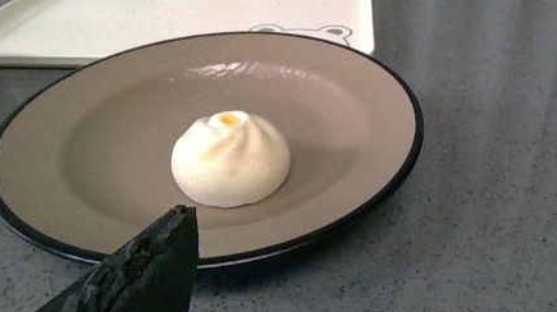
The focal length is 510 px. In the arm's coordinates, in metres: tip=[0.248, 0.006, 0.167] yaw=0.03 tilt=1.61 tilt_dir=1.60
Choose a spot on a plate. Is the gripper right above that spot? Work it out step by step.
Plate: at (77, 178)
Going straight down, the gripper lands: below the picture
Offset right in the picture ~ -0.148 m
Offset up in the picture ~ 0.132 m
Picture right, in the arm's axes = (cos(yaw), sin(yaw)) = (cos(0.03), sin(0.03)) = (1.000, 0.030)
Picture up, in the arm's axes = (-sin(yaw), cos(yaw)) = (-0.030, 1.000)
Move = offset right * picture right + offset up * picture up = -0.148 * (1.000, 0.030) + 0.132 * (-0.030, 1.000) = (-0.152, 0.128) m
New position = tip + move = (0.248, 0.006) + (-0.152, 0.128) = (0.096, 0.134) m
Distance to move = sqrt((-0.152)**2 + 0.128**2) = 0.199 m
Lined up (within 0.02 m)? 0.199 >= 0.02, so no
